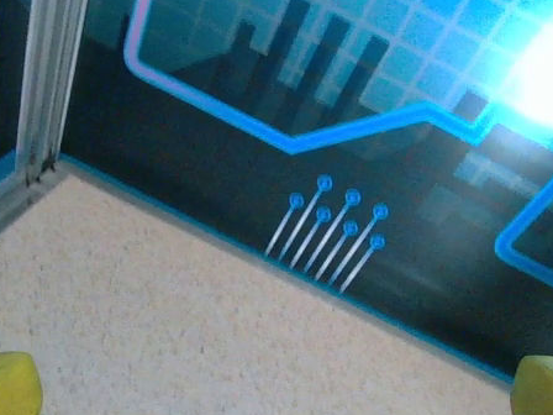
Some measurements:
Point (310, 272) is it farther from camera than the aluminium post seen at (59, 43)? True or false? True
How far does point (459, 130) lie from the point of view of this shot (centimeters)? 50 cm
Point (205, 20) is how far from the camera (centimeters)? 49 cm
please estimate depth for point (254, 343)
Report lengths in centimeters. 51 cm
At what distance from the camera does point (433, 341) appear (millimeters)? 641 mm
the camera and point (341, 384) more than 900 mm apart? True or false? False
